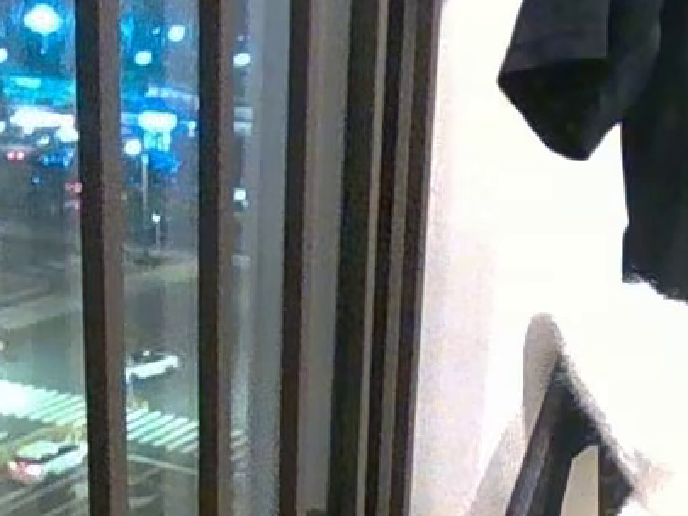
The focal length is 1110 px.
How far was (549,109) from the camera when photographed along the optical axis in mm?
643

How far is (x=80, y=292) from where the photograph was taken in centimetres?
74.3

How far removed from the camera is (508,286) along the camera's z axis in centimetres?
124.3

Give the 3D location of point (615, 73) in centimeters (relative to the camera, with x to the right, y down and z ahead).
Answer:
(15.0, -10.1, 60.9)

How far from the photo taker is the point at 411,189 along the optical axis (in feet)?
3.908

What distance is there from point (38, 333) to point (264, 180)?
0.912 feet

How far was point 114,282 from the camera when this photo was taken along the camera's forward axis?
2.440 ft

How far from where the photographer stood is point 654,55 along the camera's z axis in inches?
23.92

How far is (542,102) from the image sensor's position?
0.649 m

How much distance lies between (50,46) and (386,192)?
1.638 ft

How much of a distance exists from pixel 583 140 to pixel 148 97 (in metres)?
0.316

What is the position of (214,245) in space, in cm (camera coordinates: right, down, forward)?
(-9.1, -0.7, 85.8)

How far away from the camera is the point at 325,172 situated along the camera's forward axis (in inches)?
42.77

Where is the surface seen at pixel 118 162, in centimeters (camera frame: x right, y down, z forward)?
(-13.5, -5.7, 73.8)

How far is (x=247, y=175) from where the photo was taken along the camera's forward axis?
36.53 inches
